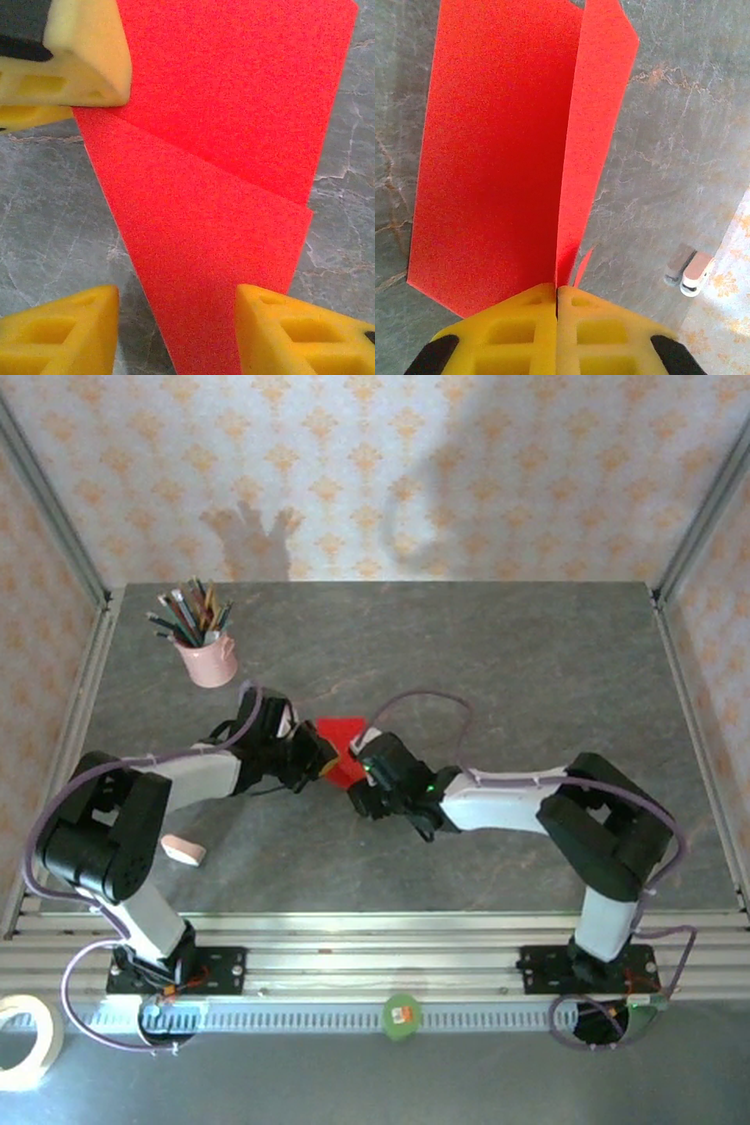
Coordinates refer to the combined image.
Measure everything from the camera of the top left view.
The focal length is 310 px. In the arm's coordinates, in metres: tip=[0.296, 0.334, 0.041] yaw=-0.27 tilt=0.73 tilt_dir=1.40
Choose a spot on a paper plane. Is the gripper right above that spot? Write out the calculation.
Paper plane: pixel (220, 179)
Where the gripper would land: (182, 295)
Gap right in the picture ≈ 0.015 m
Gap up in the picture ≈ 0.043 m
Picture right, in the arm's axes = (cos(yaw), sin(yaw)) = (cos(-0.27), sin(-0.27)) = (0.964, -0.267)
Picture up, in the arm's axes = (-sin(yaw), cos(yaw)) = (0.267, 0.964)
Move = gap right × picture right + gap up × picture up = 0.015 × (0.964, -0.267) + 0.043 × (0.267, 0.964) = (0.026, 0.037) m
Goal = tip + move = (0.296, 0.334) + (0.026, 0.037) = (0.322, 0.371) m
Distance to move = √(0.026² + 0.037²) = 0.045 m
Lined up (within 0.02 m)? 0.045 ≥ 0.02, so no
